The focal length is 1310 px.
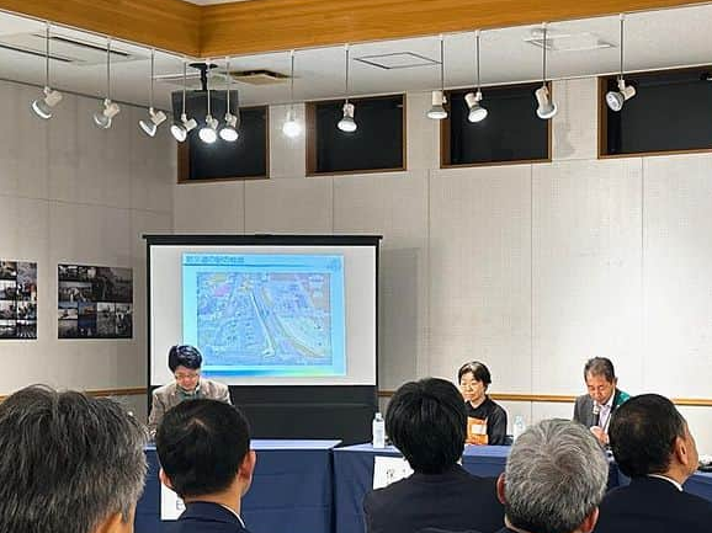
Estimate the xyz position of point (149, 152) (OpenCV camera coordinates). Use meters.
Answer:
(-1.78, -0.99, 11.62)

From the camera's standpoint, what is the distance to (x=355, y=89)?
10.6 meters

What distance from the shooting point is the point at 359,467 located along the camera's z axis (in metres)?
7.24

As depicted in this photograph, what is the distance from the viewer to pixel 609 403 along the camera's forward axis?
7863 mm

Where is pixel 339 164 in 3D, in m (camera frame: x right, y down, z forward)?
(-0.13, -0.86, 11.13)

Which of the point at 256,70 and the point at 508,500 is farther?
the point at 256,70

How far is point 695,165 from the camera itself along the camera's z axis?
30.8 feet

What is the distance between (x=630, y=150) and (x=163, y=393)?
13.0 feet

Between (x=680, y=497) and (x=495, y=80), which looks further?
(x=495, y=80)

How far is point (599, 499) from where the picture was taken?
2727 mm

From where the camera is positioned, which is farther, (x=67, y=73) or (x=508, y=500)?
(x=67, y=73)

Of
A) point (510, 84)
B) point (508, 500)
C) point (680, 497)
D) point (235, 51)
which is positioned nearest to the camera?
point (508, 500)

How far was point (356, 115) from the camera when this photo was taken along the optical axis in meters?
11.0

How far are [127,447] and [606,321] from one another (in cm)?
849

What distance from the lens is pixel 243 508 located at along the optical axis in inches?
286

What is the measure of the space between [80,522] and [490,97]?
9250mm

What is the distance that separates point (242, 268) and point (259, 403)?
3.47 feet

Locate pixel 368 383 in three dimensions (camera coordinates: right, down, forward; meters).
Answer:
(0.10, 0.91, 10.27)

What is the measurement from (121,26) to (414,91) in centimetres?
313

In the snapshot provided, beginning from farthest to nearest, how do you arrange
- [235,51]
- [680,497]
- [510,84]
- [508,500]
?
1. [510,84]
2. [235,51]
3. [680,497]
4. [508,500]

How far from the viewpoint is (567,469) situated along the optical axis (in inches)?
107

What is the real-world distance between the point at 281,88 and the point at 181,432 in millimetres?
7840

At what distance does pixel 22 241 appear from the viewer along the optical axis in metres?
10.4
